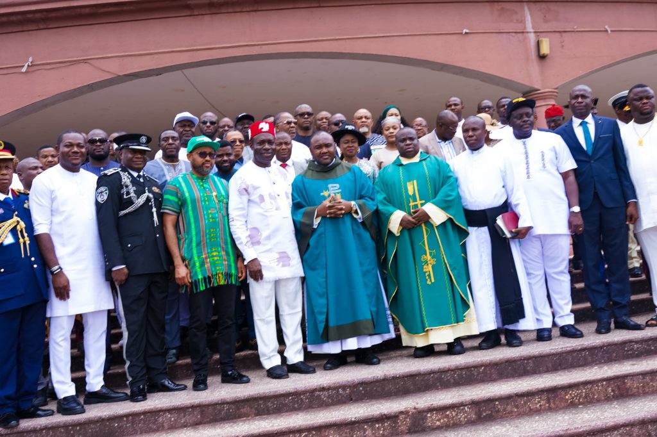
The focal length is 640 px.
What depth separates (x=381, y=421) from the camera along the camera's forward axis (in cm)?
431

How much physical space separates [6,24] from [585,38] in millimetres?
8522

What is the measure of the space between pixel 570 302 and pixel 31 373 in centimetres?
442

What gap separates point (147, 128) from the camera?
11719 millimetres

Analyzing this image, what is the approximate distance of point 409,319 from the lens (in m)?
5.52

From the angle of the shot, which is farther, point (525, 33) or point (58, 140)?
point (525, 33)

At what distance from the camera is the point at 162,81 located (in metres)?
9.68

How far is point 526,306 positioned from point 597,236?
94 centimetres

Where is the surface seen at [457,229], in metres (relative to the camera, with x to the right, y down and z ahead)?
(1.14, 0.09, 5.66)

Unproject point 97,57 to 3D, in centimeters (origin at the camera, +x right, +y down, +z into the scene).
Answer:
(-316, -220, 875)

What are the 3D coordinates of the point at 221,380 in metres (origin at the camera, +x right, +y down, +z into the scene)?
(-0.88, 1.32, 5.22)

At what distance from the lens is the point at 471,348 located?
5551 mm

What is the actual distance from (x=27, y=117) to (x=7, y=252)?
628 centimetres

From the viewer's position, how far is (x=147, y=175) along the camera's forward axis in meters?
5.20

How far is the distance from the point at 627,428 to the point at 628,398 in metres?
0.53

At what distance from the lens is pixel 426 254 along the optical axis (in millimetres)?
5582

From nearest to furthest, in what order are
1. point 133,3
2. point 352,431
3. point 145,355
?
point 352,431, point 145,355, point 133,3

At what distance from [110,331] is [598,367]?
13.3 ft

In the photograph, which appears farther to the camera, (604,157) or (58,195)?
(604,157)

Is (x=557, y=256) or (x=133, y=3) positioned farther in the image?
(x=133, y=3)

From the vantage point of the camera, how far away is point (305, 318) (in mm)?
5949

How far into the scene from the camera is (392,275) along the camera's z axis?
5.68 metres

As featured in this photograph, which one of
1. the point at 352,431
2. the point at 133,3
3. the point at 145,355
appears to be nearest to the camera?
the point at 352,431
